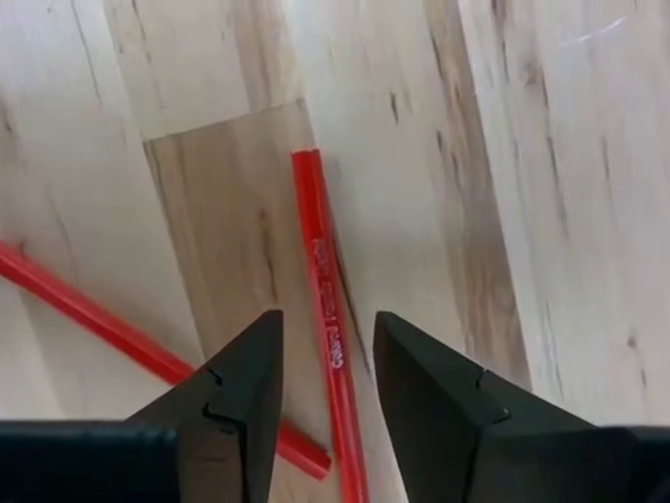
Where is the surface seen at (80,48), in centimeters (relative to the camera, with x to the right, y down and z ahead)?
(-6.5, -5.2, 10.9)

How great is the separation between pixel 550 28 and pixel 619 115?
29mm

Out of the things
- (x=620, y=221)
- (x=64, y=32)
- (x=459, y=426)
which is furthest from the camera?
(x=620, y=221)

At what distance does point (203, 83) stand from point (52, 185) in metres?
0.05

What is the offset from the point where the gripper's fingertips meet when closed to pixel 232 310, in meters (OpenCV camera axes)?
(-0.028, -0.004, 0.011)

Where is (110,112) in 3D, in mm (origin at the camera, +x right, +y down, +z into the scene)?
(-58, -36, 112)

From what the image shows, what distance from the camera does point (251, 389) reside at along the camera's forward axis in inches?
2.60

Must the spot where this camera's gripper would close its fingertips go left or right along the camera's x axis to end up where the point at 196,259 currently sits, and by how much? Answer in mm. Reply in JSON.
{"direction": "left", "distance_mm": 38}

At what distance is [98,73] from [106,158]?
0.02m

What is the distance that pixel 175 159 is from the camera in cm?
11.5

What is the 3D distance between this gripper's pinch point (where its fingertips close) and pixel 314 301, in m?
0.01

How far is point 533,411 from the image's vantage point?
64 mm

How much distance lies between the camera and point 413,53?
0.387ft

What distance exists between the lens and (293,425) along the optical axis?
0.417ft

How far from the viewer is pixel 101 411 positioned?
0.396 ft

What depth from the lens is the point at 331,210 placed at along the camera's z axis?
0.396 ft

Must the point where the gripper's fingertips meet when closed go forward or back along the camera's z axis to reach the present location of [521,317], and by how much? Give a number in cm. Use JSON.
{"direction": "forward", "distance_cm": 2.0}

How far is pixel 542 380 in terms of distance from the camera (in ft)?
0.44

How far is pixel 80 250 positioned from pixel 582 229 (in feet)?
0.45

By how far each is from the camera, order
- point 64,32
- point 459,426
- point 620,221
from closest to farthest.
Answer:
point 459,426, point 64,32, point 620,221

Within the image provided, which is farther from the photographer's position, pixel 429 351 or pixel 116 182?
pixel 116 182

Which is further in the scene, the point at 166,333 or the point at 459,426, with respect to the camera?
the point at 166,333

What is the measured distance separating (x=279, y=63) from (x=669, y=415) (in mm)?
148

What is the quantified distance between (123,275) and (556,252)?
11.8 centimetres

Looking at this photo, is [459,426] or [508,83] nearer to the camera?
[459,426]

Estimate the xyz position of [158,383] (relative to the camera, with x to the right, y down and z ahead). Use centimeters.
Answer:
(-4.9, 3.7, 12.2)

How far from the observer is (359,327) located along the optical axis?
12.6cm
